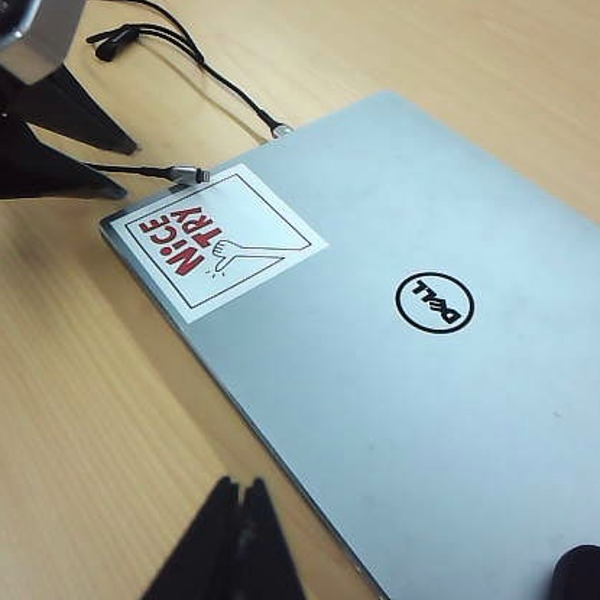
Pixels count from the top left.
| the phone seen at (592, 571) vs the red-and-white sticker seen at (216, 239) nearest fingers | The phone |
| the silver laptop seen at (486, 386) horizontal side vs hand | Right |
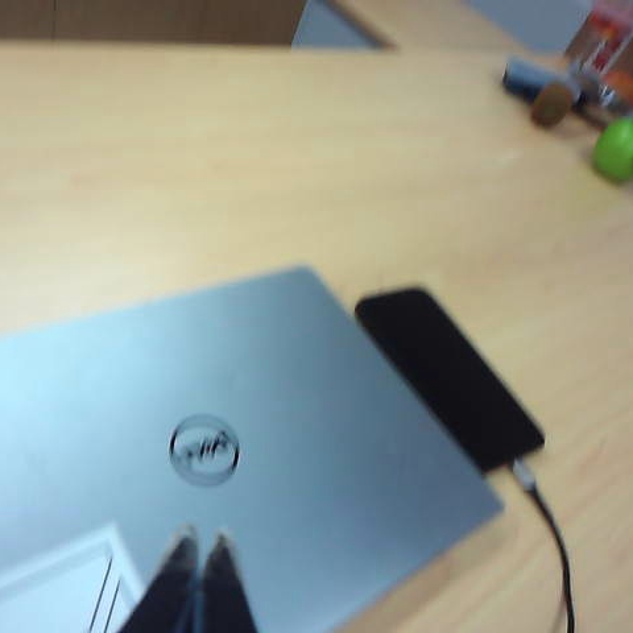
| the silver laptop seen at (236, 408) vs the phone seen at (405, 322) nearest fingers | The silver laptop |
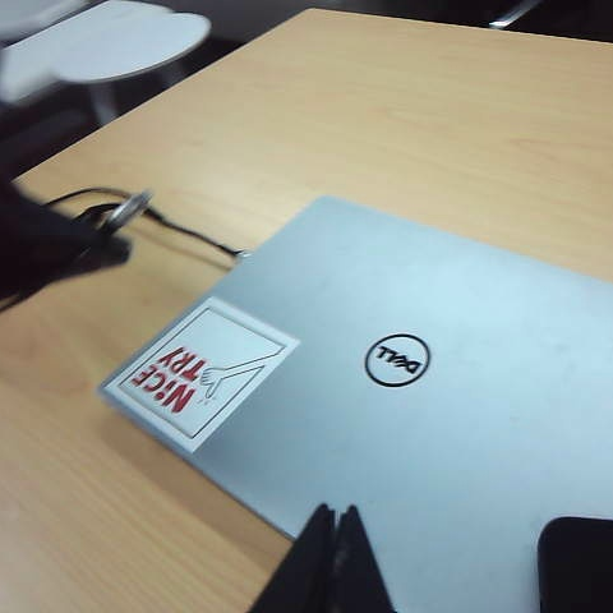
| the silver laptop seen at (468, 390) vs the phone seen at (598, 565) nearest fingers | The phone |
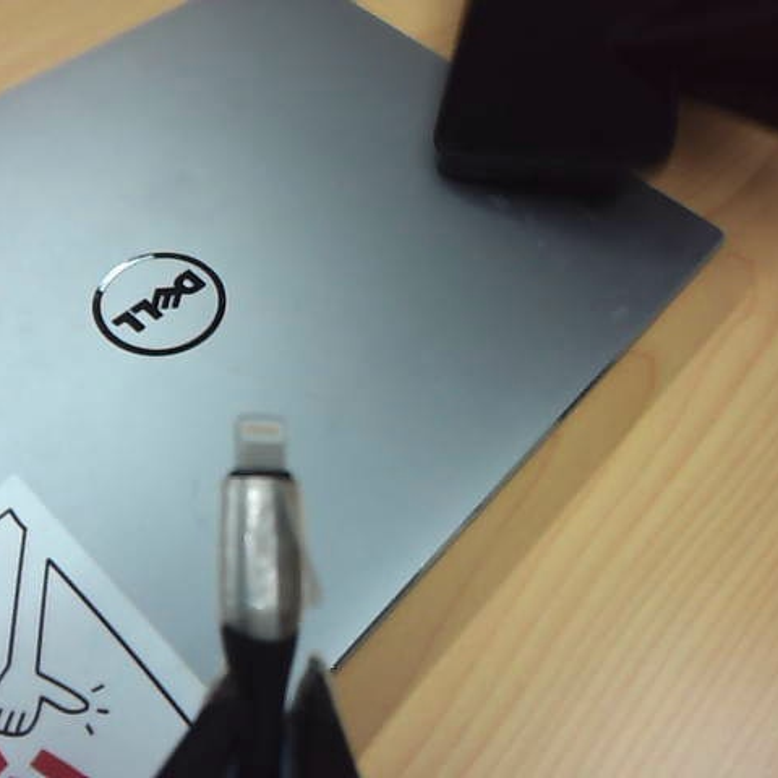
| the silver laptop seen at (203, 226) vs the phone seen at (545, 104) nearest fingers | The silver laptop |
